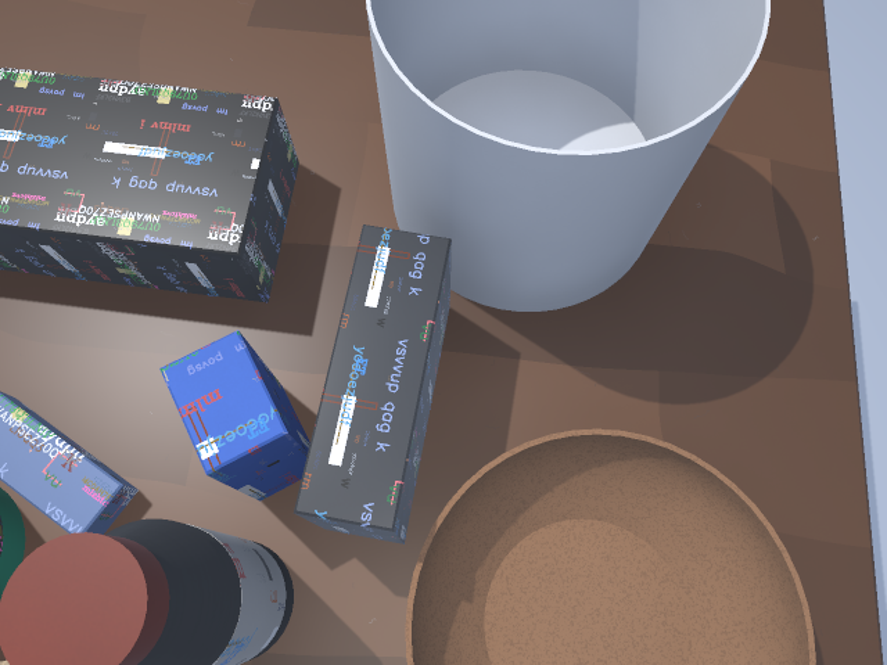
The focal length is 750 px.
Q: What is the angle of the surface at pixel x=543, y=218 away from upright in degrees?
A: 0 deg
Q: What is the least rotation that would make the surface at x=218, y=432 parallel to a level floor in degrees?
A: 0 deg
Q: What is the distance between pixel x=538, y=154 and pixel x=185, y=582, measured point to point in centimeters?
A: 13.7 cm
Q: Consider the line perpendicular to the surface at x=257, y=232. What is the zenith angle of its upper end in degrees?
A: 90 deg
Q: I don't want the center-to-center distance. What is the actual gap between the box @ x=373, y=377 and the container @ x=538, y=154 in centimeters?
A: 0.7 cm
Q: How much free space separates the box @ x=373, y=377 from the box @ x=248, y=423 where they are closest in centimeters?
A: 0.6 cm
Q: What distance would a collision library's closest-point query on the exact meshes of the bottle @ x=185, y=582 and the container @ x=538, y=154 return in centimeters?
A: 12.3 cm
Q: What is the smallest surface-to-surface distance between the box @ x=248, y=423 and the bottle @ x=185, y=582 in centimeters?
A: 1.4 cm
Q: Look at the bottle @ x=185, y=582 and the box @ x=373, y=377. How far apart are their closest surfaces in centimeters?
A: 1.9 cm
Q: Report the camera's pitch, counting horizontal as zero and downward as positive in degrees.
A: 71 deg
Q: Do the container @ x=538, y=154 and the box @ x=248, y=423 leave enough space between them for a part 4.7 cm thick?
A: yep
